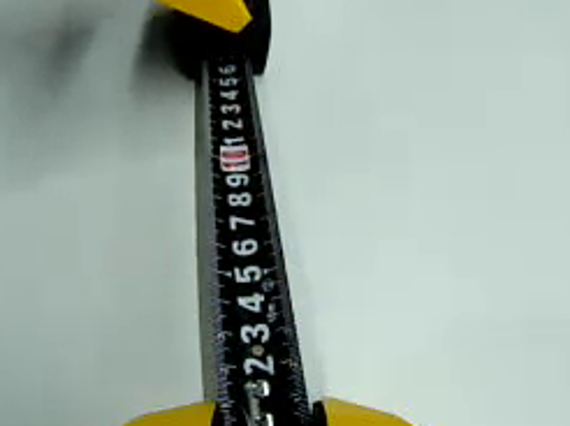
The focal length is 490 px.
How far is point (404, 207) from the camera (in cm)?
17.8
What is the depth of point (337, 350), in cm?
13.9
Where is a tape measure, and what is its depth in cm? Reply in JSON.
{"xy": [256, 371], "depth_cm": 11.6}
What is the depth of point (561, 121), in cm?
21.3
